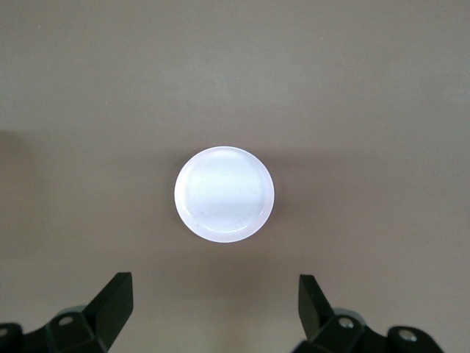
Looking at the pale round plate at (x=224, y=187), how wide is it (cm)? About 18.5 cm
